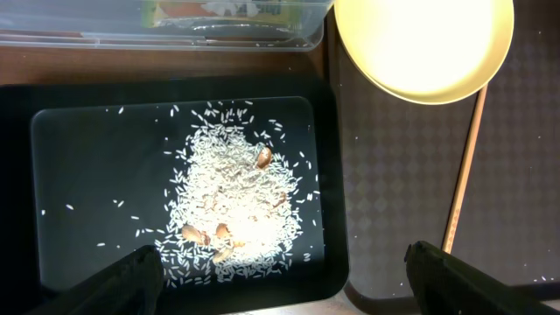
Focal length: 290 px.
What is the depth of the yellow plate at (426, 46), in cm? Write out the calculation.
Actual size ≈ 15.7 cm
Opposite edges: (347, 52), (507, 52)
Size in the image = 507 - 347 = 160 px
Distance = focal length · actual size / size in the image = 290 · 15.7 / 160 = 28.5 cm
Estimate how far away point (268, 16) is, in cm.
23.2
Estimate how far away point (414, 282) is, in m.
0.093
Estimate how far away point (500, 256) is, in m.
0.292
